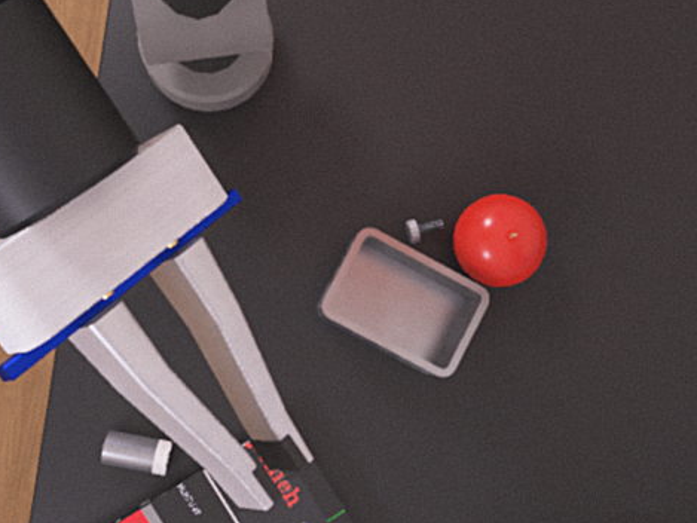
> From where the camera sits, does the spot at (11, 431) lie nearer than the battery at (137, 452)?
No.
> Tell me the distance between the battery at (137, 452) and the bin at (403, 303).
About 9.5 inches, straight-line.
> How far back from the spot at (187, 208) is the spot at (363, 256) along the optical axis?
That's about 15.5 inches.
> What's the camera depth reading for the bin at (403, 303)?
That's 29.5 inches.
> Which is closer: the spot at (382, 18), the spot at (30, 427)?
Pretty sure it's the spot at (382, 18).
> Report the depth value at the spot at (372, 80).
Maybe 30.2 inches.
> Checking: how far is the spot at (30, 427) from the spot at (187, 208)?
I'd say 49.9 inches.
